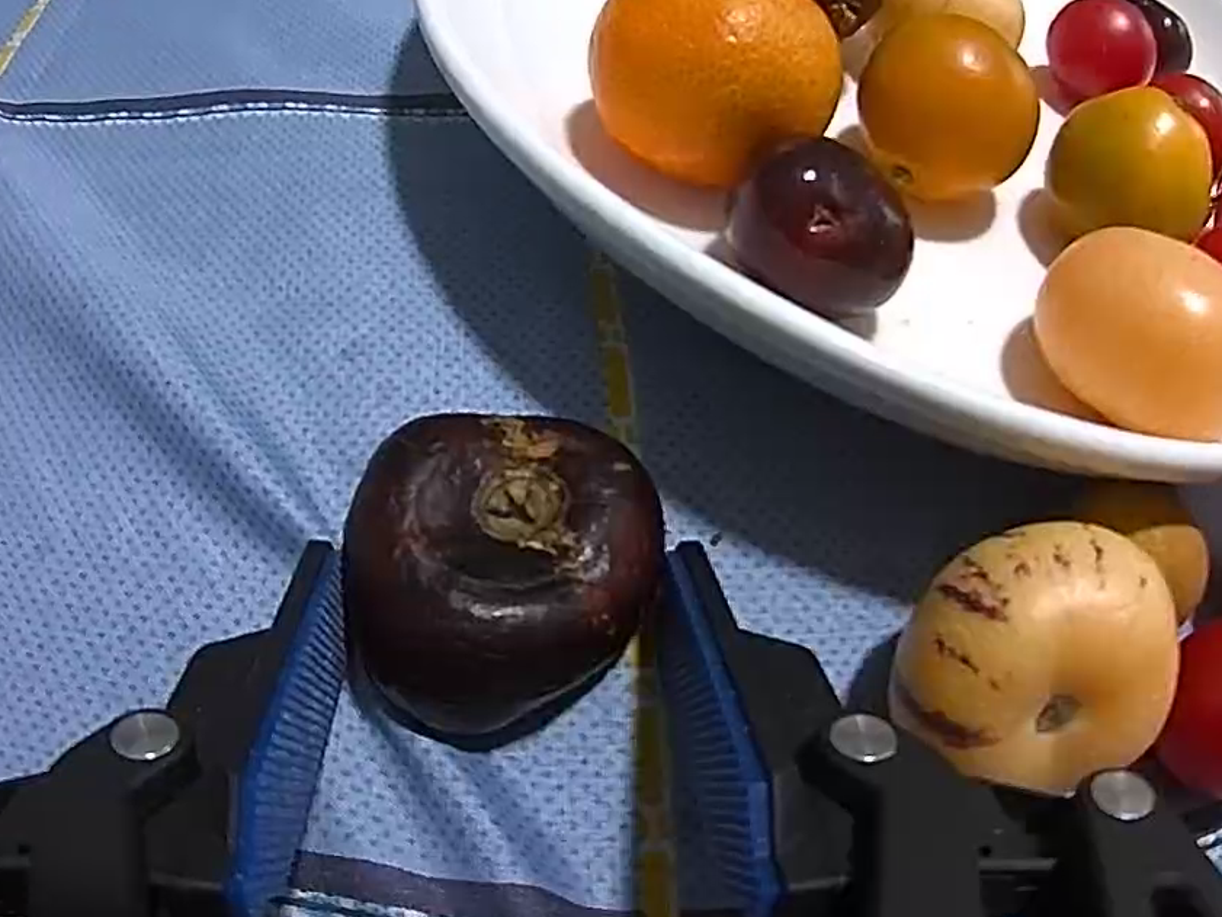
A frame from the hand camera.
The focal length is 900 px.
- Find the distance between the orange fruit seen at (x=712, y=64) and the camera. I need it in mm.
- Around 140 mm.
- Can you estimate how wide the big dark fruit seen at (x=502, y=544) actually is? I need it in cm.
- Around 4.0 cm, I'd say.
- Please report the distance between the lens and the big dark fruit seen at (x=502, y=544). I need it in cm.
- That's 10.9 cm.
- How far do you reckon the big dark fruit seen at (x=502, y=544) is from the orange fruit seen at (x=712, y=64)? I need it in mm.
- Looks like 85 mm.
